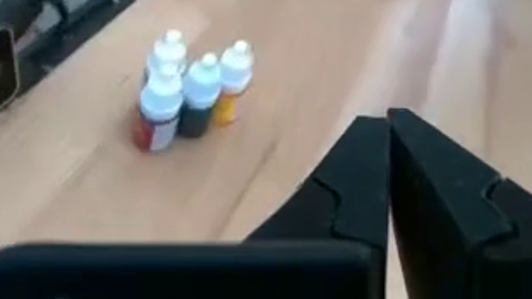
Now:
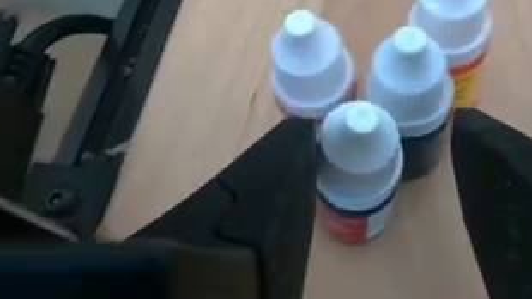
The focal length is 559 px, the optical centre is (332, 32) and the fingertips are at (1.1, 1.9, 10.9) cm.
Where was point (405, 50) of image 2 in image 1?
[206, 64]
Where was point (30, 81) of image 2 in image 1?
[33, 13]
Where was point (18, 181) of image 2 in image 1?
[8, 49]
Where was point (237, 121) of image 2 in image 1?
[111, 86]
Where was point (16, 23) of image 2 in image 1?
out of view
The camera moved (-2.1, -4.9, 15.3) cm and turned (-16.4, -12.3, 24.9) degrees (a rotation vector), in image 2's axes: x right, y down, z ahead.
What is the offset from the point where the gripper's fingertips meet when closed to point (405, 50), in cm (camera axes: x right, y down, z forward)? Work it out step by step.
Same point in image 1: (206, 64)
Lens distortion: small
Corrected for the turn = (206, 64) rotated by (16.4, 12.3, -24.9) degrees = (315, -68)
Shift in y = -68 - 50 = -118 px
Pixels from centre = -68 - 32 = -100 px
Depth = (focal length * move down - pixels from centre * move ahead) / shift = (559 * (-4.9) - (-100) * 15.3) / (-118) = (-2739.1 - (-1530)) / (-118) = -1209.1 / (-118) = 10.2 cm
Right of the camera = (x - centre x) * depth / focal length = (405 - 332) * 10.2 / 559 = 1.3 cm
Down from the camera = (y - centre y) * depth / focal length = (50 - 32) * 10.2 / 559 = 0.3 cm
From the fingertips = (right, down, depth) - fingertips = (1.3, 0.3, 10.2) - (1.1, 1.9, 10.9) = (0.2, -1.6, -0.7) cm
Between the fingers? maybe
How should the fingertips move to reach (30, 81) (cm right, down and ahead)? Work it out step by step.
Same point in image 1: (33, 13)
Lens distortion: small
Corrected for the turn = (33, 13) rotated by (16.4, 12.3, -24.9) degrees = (152, -42)
Shift in y = -42 - 81 = -123 px
Pixels from centre = -42 - 32 = -74 px
Depth = (focal length * move down - pixels from centre * move ahead) / shift = (559 * (-4.9) - (-74) * 15.3) / (-123) = (-2739.1 - (-1132.2)) / (-123) = -1606.9 / (-123) = 13.1 cm
Right of the camera = (x - centre x) * depth / focal length = (30 - 332) * 13.1 / 559 = -7.1 cm
Down from the camera = (y - centre y) * depth / focal length = (81 - 32) * 13.1 / 559 = 1.1 cm
From the fingertips = (right, down, depth) - fingertips = (-7.1, 1.1, 13.1) - (1.1, 1.9, 10.9) = (-8.2, -0.8, 2.2) cm
Between the fingers? no
